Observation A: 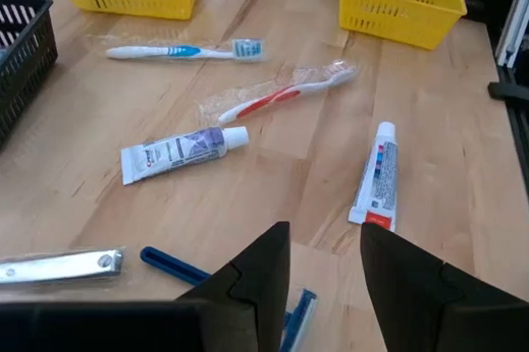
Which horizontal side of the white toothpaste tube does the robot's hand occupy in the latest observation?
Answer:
right
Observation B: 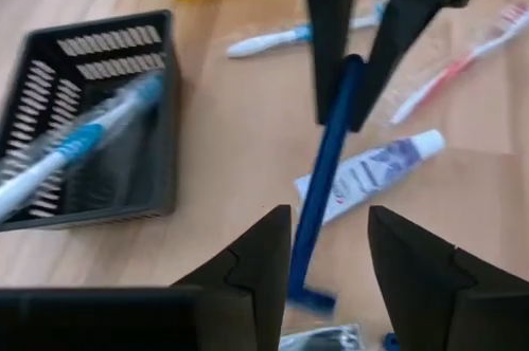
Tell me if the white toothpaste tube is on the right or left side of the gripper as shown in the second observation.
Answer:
right
